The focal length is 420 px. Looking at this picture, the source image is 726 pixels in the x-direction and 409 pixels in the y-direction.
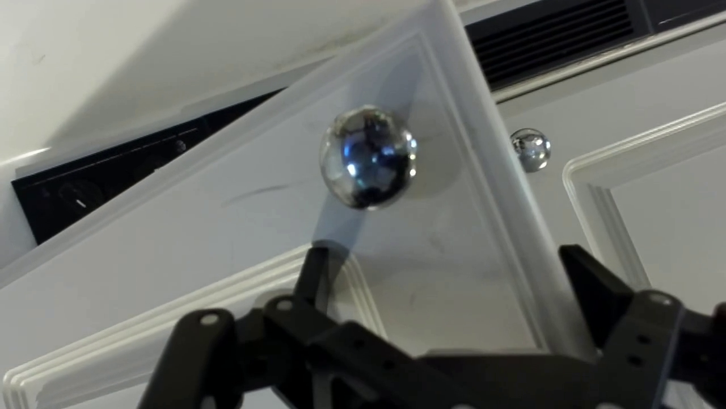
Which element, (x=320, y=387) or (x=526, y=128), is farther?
(x=526, y=128)

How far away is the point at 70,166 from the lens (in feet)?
0.91

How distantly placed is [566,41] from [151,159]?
0.30m

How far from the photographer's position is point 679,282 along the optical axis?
0.984 ft

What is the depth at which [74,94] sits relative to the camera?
0.801 feet

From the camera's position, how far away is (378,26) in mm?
278

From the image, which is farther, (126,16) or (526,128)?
(526,128)

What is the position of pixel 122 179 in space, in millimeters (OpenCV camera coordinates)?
(-163, -19, 279)

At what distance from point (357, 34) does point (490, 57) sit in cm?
9.7

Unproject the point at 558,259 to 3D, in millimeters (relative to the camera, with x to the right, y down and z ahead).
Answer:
(60, 16, 130)

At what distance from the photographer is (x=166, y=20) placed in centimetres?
22.6

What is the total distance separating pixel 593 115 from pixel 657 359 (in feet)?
0.84

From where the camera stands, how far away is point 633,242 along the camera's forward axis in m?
0.30

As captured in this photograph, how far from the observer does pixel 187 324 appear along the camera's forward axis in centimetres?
10.4

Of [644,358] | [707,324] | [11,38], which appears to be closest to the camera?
[644,358]

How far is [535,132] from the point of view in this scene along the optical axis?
29.2cm

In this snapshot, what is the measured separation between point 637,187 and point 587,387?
275 mm
